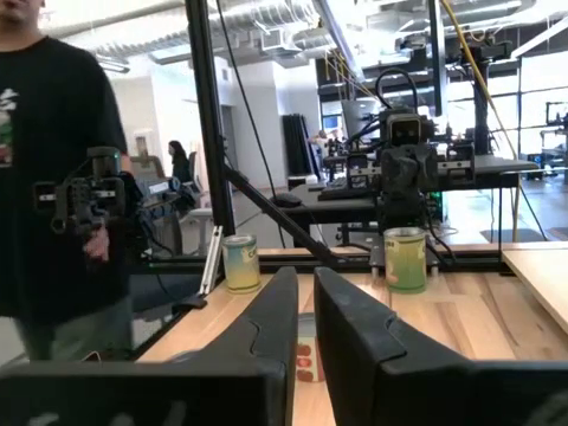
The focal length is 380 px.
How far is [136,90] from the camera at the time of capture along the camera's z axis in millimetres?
3726

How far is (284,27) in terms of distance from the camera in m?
4.072

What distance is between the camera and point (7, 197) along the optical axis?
723mm

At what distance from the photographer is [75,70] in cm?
74.6

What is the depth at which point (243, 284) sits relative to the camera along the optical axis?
2.351 ft

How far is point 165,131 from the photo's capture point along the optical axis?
3.875m

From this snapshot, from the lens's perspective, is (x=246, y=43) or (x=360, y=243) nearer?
(x=360, y=243)

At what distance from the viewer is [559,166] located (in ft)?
14.225

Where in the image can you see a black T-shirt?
(27,178)

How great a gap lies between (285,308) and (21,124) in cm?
82.0

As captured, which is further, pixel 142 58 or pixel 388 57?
pixel 388 57

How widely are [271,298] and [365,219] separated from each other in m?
1.111

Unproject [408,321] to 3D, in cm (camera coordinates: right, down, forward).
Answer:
(17.9, 15.5, 55.6)

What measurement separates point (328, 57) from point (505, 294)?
4038 millimetres

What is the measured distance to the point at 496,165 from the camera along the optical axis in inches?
43.69

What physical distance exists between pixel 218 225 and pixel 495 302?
0.522m

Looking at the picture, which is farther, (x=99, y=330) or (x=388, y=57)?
(x=388, y=57)

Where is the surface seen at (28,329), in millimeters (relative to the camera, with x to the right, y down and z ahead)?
(-535, 245, 783)
